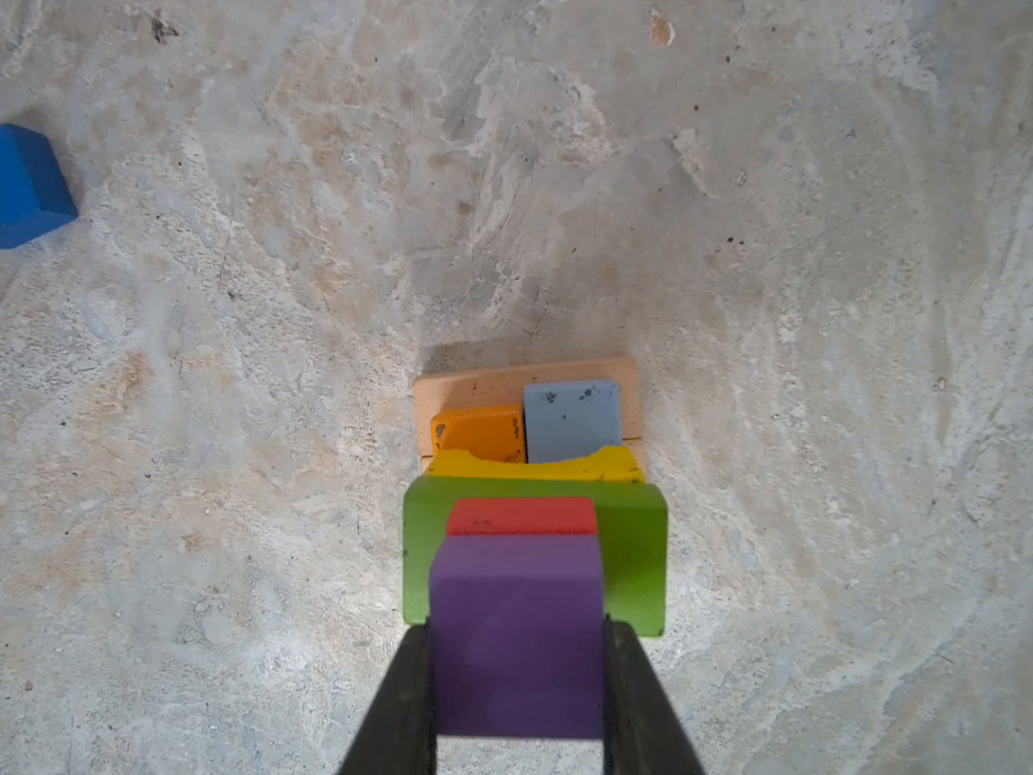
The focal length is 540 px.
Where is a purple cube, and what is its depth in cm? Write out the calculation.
Location: (515, 586)
Edges: (432, 637), (602, 637)
Size in the image = 602 - 432 = 170 px
Physical size ~ 2.8 cm
Distance = focal length * physical size / size in the image = 540 * 2.8 / 170 = 8.9 cm
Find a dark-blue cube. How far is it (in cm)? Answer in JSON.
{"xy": [2, 175], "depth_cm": 18.5}
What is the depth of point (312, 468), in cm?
20.1
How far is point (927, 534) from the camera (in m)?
0.192
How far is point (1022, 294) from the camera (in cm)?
18.6
